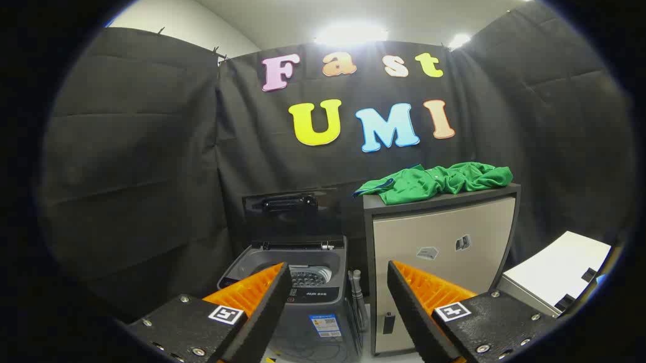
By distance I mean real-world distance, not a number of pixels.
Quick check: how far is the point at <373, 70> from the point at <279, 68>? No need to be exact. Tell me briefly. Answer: Close to 62 cm.
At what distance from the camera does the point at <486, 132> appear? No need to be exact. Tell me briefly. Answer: Its depth is about 91 cm.
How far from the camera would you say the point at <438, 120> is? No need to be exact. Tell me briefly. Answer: It's about 107 cm away.
